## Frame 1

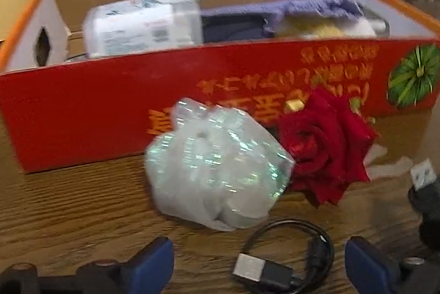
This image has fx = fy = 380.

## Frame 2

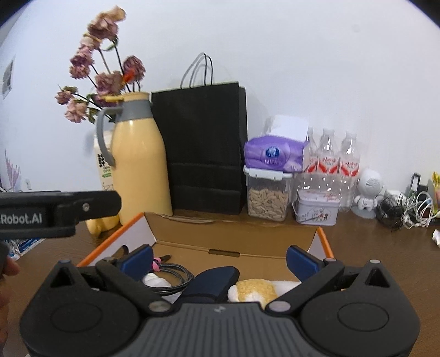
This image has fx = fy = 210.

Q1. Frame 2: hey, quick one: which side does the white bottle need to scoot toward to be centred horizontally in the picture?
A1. Left.

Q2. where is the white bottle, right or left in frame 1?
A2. Left.

